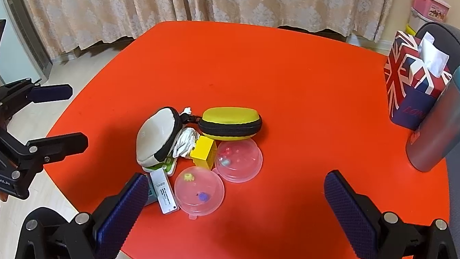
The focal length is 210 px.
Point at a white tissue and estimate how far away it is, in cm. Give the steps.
Position in the image: (186, 139)
Opposite edges: (178, 156), (193, 128)
Apparent size = sqrt((193 - 178)^2 + (156 - 128)^2) = 32 px
Physical size ≈ 4.1 cm
Distance from the camera = focal length * physical size / apparent size = 210 * 4.1 / 32 = 26.9 cm
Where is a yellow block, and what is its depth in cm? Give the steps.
Position in the image: (204, 153)
Opposite edges: (199, 166), (208, 137)
Apparent size = sqrt((208 - 199)^2 + (166 - 137)^2) = 30 px
Physical size ≈ 3.6 cm
Distance from the camera = focal length * physical size / apparent size = 210 * 3.6 / 30 = 25.2 cm
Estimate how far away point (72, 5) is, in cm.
103.4
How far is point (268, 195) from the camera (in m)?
0.23
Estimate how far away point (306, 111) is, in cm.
30.9
